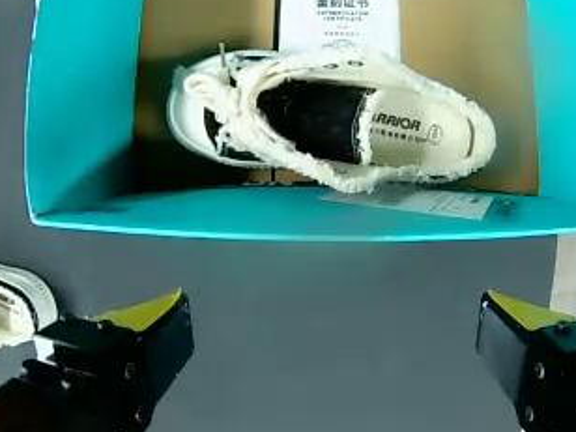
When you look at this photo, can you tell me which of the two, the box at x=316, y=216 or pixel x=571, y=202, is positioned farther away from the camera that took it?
pixel x=571, y=202
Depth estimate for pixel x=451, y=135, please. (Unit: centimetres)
29.0 cm
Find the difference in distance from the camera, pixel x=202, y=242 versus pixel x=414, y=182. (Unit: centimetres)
5.8 cm
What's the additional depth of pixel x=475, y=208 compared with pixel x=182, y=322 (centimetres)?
11.2 cm
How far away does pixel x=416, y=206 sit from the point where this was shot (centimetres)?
23.9 cm
